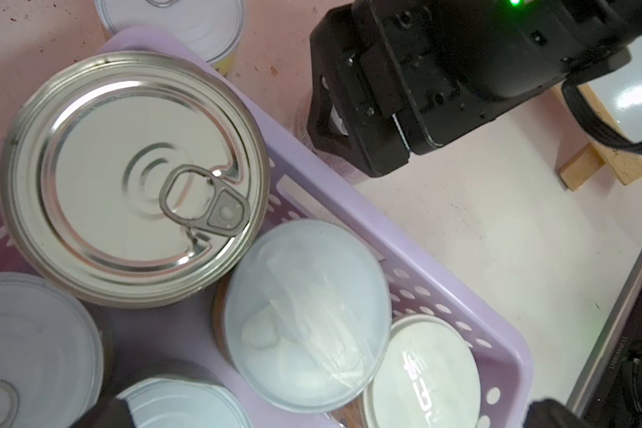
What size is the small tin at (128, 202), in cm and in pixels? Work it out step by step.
Physical size ~ 8.4 cm
Edge pixels: (106, 305), (161, 54)
Size in the image = sqrt((161 - 106)**2 + (305 - 54)**2) = 257 px
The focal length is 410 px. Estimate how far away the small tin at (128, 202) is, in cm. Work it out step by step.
Distance from the camera = focal length * physical size / size in the image = 410 * 8.4 / 257 = 13.4 cm
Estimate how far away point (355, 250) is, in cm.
18.8
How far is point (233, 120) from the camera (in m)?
0.159
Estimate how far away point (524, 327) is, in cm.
31.7
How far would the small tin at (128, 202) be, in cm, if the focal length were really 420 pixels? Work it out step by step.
Distance from the camera = focal length * physical size / size in the image = 420 * 8.4 / 257 = 13.7 cm
